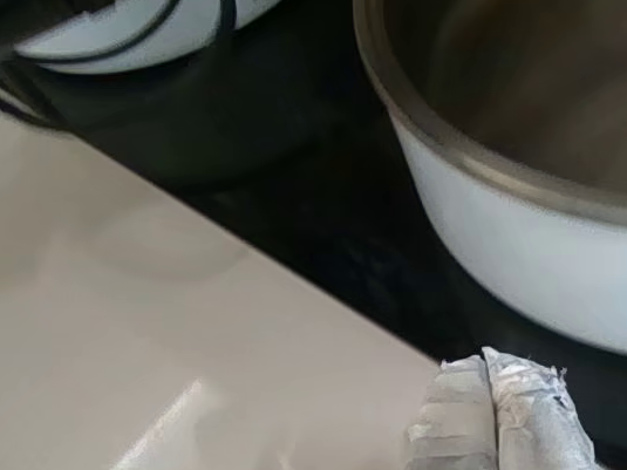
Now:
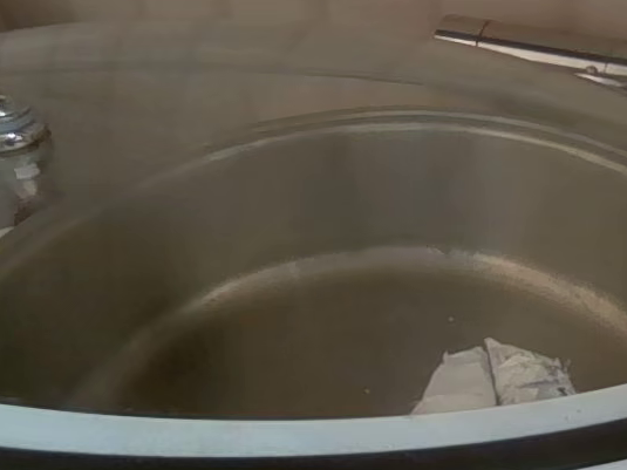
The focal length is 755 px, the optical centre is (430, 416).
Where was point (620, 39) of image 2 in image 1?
out of view
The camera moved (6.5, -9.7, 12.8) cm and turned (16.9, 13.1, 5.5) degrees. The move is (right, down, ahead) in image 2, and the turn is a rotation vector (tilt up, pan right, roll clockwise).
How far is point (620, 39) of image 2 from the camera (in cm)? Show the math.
Match in image 1: out of view, so can't triangulate
Depth by eye ≈ 36.0 cm
